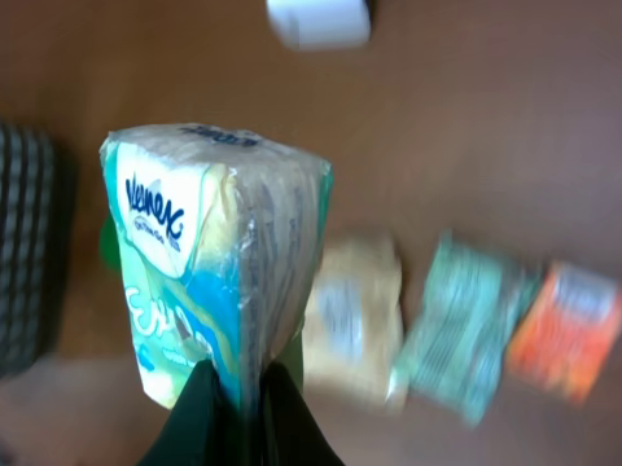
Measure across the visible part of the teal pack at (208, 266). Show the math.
True size ≈ 4.9 cm
Edge pixels: (121, 261), (312, 274)
Apparent size = √((312 − 121)² + (274 − 261)²) = 191 px
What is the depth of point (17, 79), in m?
0.711
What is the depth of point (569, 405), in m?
0.305
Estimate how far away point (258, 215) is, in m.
0.076
